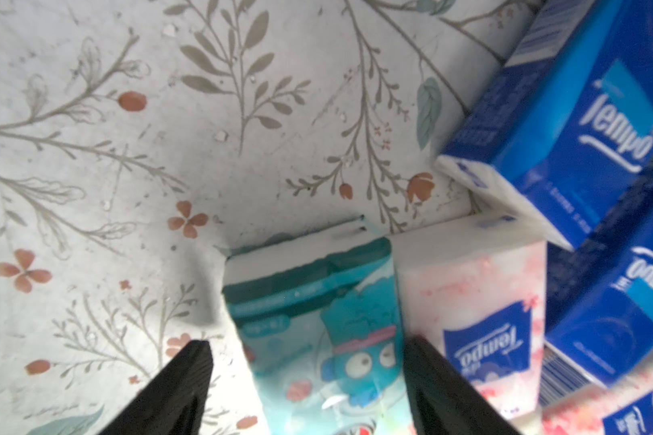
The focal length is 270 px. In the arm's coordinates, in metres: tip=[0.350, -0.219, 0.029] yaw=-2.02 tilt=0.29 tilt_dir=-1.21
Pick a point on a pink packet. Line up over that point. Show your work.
Pink packet: at (469, 293)
Spot straight below the gripper: (302, 352)
Offset right in the picture ≈ 0.052 m
Offset up in the picture ≈ 0.024 m
Picture right, in the arm's axes = (cos(yaw), sin(yaw)) = (cos(-2.02), sin(-2.02)) = (-0.434, -0.901)
Picture up, in the arm's axes = (-sin(yaw), cos(yaw)) = (0.901, -0.434)
Move = offset right × picture right + offset up × picture up = 0.052 × (-0.434, -0.901) + 0.024 × (0.901, -0.434) = (-0.001, -0.057) m
Goal = tip + move = (0.350, -0.219) + (-0.001, -0.057) = (0.349, -0.276) m
Distance to move = √((-0.001)² + (-0.057)²) = 0.057 m
Already lined up (within 0.02 m)? 0.057 ≥ 0.02, so no
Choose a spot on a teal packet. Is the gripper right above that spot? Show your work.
Teal packet: at (315, 306)
Spot straight below the gripper: (302, 352)
Offset right in the picture ≈ 0.001 m
Offset up in the picture ≈ 0.025 m
Picture right, in the arm's axes = (cos(yaw), sin(yaw)) = (cos(-2.02), sin(-2.02)) = (-0.434, -0.901)
Picture up, in the arm's axes = (-sin(yaw), cos(yaw)) = (0.901, -0.434)
Move = offset right × picture right + offset up × picture up = 0.001 × (-0.434, -0.901) + 0.025 × (0.901, -0.434) = (0.022, -0.012) m
Goal = tip + move = (0.350, -0.219) + (0.022, -0.012) = (0.372, -0.231) m
Distance to move = √(0.022² + (-0.012)²) = 0.025 m
Lined up (within 0.02 m)? 0.025 ≥ 0.02, so no
